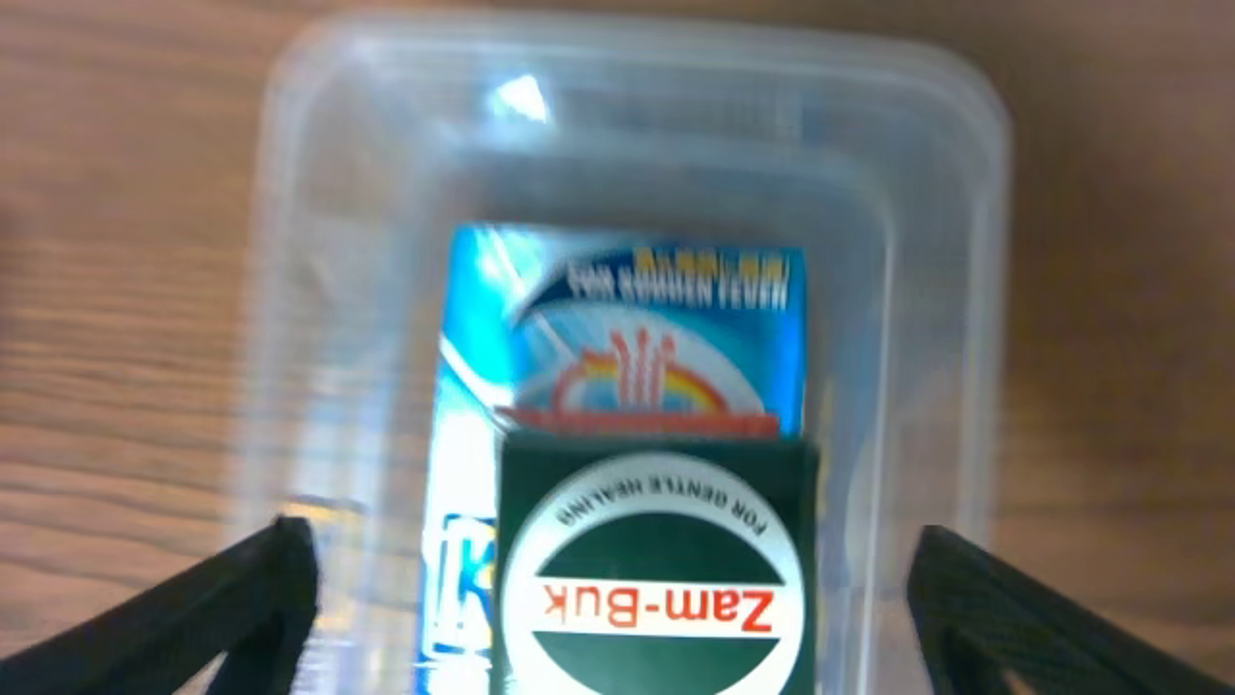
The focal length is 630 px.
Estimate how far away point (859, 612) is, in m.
0.205
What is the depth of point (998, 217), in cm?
20.8
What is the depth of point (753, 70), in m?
0.213
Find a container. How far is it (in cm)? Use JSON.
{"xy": [714, 134], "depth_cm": 21.2}
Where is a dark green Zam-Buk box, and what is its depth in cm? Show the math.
Location: (653, 595)
Opposite edges: (498, 563), (814, 572)
Size in pixels = sqrt((814 - 498)^2 + (572 - 563)^2) = 316 px
Actual size ≈ 7.7 cm
Depth = focal length * actual size / size in pixels = 630 * 7.7 / 316 = 15.4 cm
